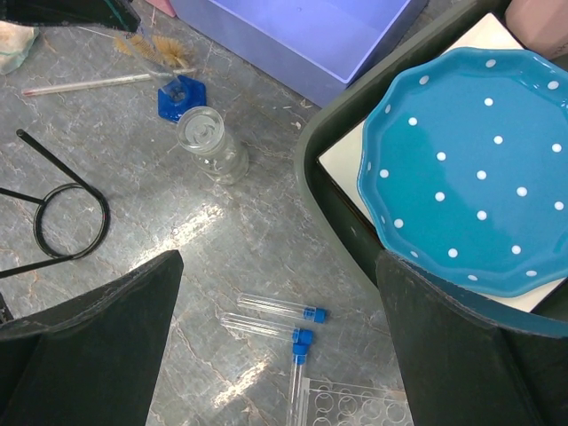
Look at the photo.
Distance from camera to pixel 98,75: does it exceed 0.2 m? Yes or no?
Yes.
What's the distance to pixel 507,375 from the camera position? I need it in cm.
6.5 cm.
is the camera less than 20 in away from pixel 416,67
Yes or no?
Yes.
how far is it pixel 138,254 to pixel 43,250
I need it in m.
0.099 m.
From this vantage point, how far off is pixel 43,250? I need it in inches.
13.9 in.
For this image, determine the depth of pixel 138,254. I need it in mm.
349 mm.
